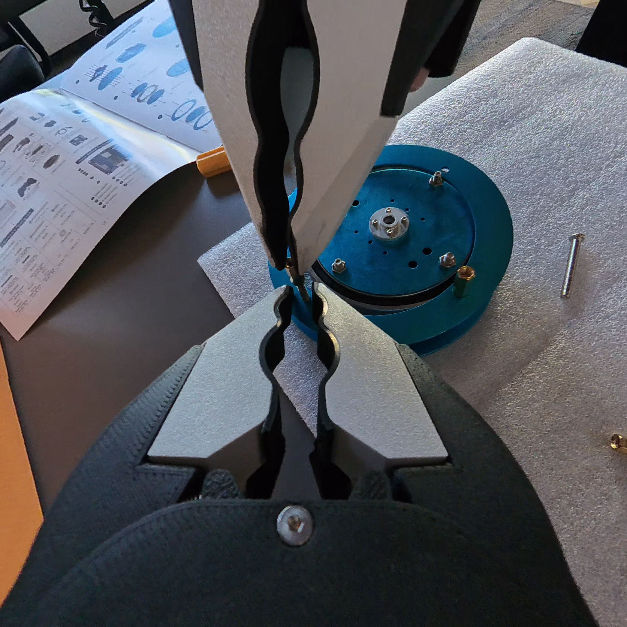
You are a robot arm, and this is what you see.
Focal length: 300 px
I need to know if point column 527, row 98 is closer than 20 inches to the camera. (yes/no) Yes.
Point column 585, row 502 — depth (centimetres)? 11.6 centimetres.
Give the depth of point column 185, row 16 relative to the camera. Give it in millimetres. 88 millimetres.
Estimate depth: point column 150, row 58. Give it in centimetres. 34.1 centimetres.
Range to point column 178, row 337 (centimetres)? 18.4 centimetres.
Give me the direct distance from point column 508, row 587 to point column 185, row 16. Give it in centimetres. 14.9 centimetres.
